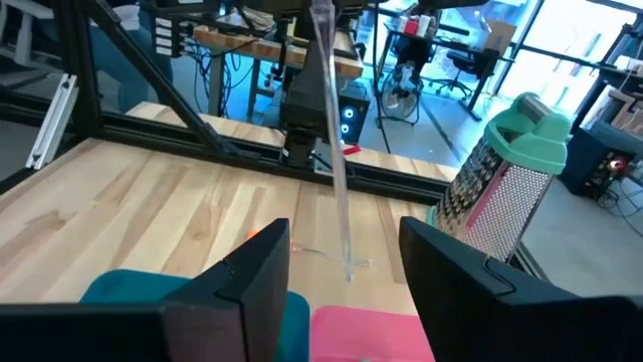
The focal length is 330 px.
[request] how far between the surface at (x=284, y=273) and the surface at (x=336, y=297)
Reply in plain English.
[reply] Straight-line distance, the surface at (x=284, y=273) to the surface at (x=336, y=297): 31.5 cm.
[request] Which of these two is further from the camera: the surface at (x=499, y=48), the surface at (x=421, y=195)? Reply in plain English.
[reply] Out of the surface at (x=499, y=48) and the surface at (x=421, y=195), the one further from the camera is the surface at (x=499, y=48).
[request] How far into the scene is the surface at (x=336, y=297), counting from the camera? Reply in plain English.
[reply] From where the picture was taken, the surface at (x=336, y=297) is about 38.8 cm away.
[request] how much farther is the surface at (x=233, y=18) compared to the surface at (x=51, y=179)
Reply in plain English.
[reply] Seen from the camera, the surface at (x=233, y=18) lies further off than the surface at (x=51, y=179) by about 121.0 cm.
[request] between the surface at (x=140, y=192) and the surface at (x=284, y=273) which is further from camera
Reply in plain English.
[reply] Of the surface at (x=140, y=192) and the surface at (x=284, y=273), the one sitting further away is the surface at (x=140, y=192).
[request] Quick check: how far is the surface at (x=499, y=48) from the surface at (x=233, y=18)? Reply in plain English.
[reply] The segment joining the surface at (x=499, y=48) and the surface at (x=233, y=18) has a length of 313.5 cm.
